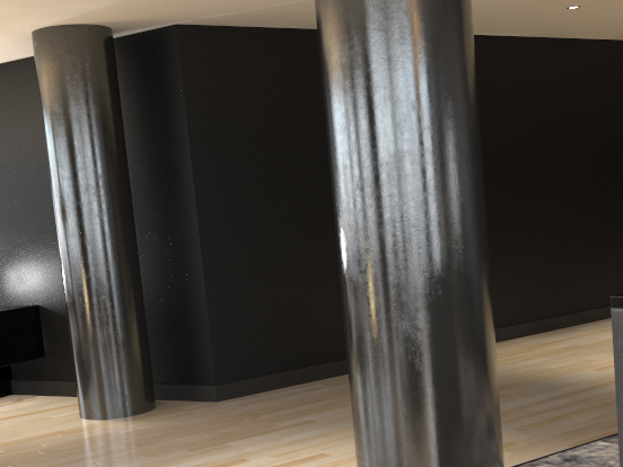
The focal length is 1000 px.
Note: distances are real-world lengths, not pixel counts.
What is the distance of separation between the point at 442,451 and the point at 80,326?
164 inches

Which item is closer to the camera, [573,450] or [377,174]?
[377,174]

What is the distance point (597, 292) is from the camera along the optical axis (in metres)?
9.74

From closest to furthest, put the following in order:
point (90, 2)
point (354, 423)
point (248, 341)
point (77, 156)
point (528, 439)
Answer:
point (354, 423), point (528, 439), point (90, 2), point (77, 156), point (248, 341)

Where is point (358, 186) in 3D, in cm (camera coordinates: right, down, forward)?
(17, -16, 355)

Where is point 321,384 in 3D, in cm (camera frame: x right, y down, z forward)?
(7, 117, 767)

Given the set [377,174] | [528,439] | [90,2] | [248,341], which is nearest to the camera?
[377,174]

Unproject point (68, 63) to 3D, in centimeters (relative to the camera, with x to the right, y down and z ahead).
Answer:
(-165, -114, 699)

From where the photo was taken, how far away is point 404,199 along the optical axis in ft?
11.4

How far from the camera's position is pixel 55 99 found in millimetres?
7027

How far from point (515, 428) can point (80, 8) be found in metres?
3.76

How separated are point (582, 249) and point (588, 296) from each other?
0.46 meters

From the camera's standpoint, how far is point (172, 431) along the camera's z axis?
6.45 metres

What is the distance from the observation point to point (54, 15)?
666 cm

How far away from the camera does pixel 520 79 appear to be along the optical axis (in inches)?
362

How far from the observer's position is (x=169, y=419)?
6.86m

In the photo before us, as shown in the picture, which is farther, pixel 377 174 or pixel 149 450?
pixel 149 450

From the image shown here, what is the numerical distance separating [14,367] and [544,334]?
15.6 feet

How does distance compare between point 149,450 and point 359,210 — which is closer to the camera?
point 359,210

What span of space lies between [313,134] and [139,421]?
8.55 ft

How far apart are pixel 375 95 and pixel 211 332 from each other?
4159mm

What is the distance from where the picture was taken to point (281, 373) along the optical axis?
7643 mm

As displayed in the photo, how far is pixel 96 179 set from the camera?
7.03 m
